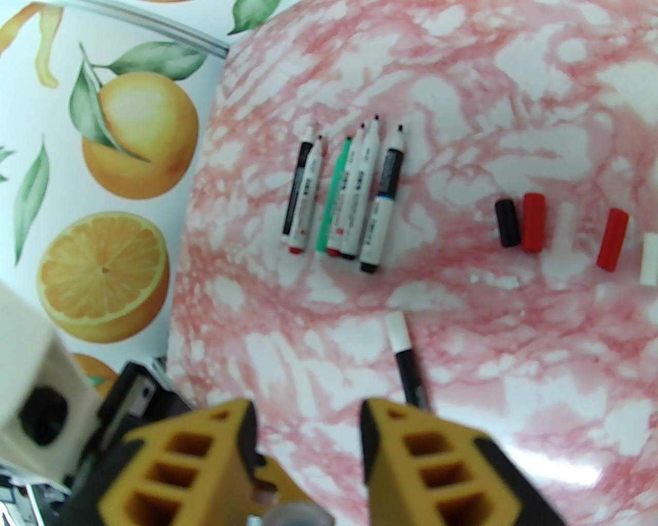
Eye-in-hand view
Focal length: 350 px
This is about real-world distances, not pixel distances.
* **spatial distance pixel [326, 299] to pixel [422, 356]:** 114 mm.
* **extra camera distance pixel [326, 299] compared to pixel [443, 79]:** 67 mm.
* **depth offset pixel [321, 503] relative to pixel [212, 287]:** -213 mm.
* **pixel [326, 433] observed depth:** 298 mm.
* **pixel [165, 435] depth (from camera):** 64 mm.
